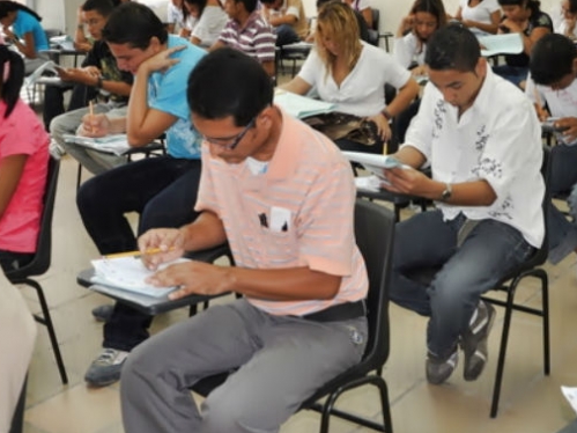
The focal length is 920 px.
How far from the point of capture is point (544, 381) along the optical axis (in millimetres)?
3060

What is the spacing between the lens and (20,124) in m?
2.94

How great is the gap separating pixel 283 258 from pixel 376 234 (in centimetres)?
23

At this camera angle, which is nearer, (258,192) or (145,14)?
(258,192)

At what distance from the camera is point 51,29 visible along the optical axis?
9.15 meters

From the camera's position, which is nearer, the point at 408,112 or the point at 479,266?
the point at 479,266

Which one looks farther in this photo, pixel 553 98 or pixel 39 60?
pixel 39 60

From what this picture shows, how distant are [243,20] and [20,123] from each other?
133 inches

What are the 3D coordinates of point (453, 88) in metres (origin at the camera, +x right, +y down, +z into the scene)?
(0.52, -0.40, 2.87)

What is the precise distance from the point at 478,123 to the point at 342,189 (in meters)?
0.99

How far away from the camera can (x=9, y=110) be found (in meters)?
2.97

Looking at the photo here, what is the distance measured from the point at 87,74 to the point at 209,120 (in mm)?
2769

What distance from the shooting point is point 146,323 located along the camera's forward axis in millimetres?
3340

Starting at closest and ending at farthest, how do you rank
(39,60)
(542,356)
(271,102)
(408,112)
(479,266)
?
1. (271,102)
2. (479,266)
3. (542,356)
4. (408,112)
5. (39,60)

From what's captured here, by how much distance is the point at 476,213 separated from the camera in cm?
293

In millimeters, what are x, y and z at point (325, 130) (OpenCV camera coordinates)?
(160, -370, 3975)

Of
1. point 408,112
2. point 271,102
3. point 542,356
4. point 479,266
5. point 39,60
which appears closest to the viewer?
point 271,102

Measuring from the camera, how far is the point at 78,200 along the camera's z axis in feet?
11.3

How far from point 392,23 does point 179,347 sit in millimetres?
8842

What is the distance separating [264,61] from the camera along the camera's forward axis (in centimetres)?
586

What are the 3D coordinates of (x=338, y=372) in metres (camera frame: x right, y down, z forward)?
(0.11, 0.35, 2.08)

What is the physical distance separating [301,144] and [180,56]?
57.1 inches

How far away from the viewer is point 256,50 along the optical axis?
19.9 feet
